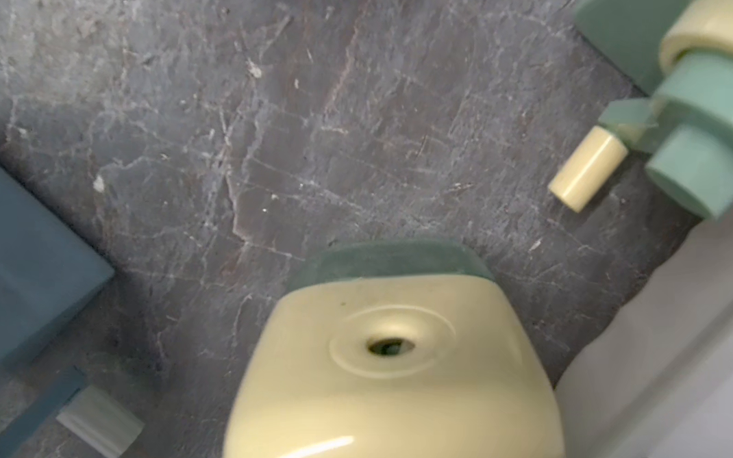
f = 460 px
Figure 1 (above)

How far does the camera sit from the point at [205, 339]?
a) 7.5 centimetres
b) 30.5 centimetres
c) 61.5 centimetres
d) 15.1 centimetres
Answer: d
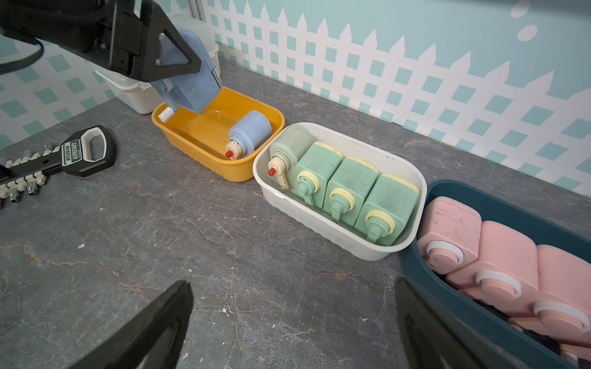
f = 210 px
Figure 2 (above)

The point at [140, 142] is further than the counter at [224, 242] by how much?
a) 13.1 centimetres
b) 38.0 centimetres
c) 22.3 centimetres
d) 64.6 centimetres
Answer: a
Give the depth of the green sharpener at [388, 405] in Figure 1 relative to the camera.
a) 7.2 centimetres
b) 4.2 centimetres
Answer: a
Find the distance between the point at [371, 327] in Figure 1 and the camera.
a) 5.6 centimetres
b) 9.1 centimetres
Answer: b
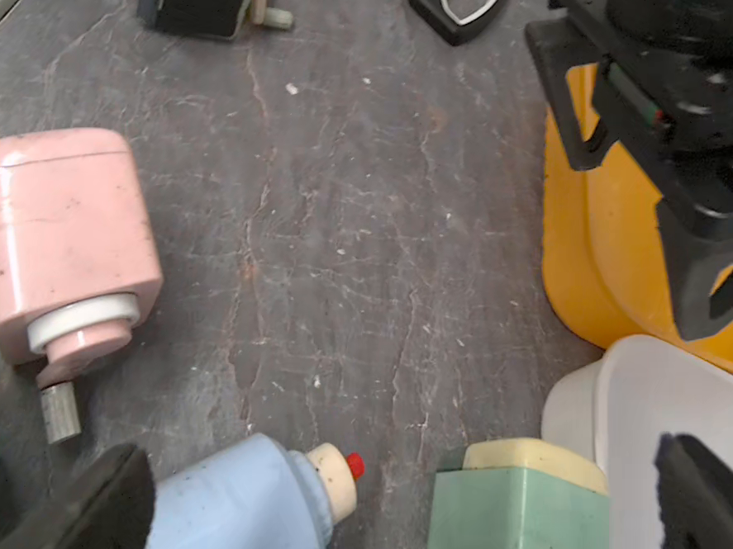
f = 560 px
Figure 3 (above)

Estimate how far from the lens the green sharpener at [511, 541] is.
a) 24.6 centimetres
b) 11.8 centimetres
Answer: a
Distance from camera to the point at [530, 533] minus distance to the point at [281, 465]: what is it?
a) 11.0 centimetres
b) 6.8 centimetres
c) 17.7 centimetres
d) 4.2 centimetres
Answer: d
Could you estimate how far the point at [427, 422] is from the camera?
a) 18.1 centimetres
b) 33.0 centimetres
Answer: b
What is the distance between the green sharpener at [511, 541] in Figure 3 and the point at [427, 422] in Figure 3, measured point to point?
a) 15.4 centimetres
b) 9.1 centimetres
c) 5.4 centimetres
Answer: b
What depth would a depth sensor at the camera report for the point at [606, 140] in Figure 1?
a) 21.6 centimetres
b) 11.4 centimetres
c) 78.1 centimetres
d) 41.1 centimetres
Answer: b
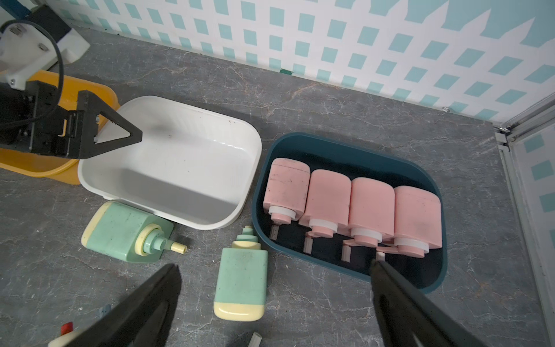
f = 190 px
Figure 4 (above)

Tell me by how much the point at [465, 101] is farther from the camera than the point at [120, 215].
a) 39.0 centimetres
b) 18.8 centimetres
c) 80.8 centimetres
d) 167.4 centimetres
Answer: b
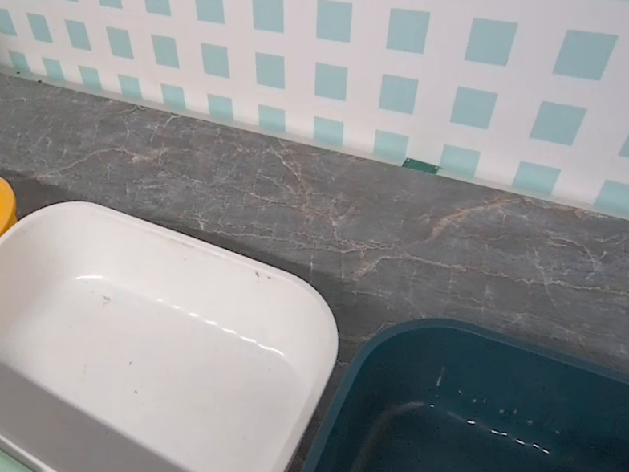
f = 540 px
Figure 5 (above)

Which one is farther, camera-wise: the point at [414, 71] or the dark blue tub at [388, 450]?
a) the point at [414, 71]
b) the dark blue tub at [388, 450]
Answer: a
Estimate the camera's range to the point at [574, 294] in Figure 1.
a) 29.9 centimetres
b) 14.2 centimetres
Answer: b
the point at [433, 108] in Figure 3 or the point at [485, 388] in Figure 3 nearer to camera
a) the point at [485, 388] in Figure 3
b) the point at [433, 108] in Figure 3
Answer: a
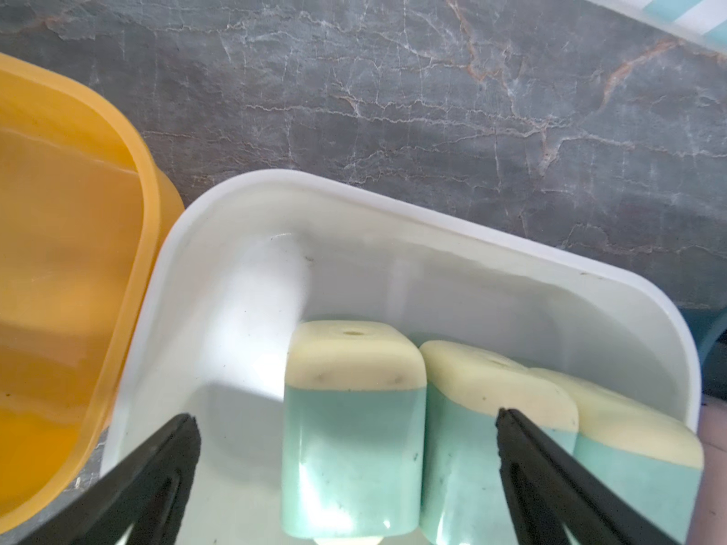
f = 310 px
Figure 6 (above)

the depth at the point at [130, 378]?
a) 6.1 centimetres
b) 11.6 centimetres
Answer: b
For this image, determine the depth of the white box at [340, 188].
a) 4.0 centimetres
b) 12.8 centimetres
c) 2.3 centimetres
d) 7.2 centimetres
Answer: b
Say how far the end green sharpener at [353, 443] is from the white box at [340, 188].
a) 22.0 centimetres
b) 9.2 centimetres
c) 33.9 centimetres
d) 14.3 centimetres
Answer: b
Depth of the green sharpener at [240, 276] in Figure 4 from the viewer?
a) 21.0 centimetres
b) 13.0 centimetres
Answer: a
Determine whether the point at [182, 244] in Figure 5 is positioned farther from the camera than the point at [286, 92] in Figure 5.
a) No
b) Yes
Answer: a
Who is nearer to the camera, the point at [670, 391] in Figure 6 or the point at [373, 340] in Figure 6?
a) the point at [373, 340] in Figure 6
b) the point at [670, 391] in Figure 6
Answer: a
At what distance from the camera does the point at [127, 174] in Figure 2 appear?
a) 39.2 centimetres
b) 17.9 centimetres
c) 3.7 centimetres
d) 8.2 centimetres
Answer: a
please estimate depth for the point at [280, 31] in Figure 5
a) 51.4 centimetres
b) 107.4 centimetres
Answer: a
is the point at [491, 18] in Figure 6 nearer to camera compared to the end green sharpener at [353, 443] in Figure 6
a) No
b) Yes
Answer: a
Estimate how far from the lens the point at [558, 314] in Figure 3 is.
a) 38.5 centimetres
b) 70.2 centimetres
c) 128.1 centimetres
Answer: a
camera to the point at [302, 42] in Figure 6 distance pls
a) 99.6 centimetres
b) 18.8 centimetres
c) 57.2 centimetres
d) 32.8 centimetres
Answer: b
